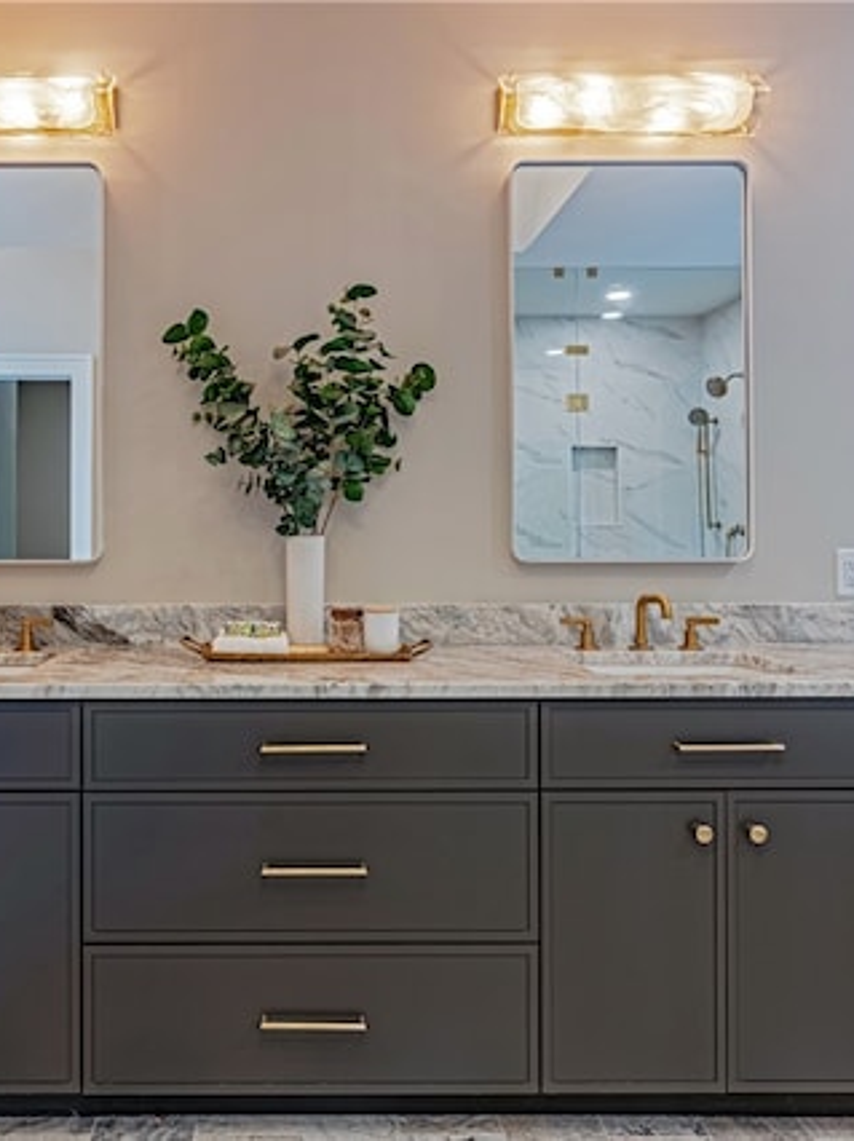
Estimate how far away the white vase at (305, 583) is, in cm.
238.9
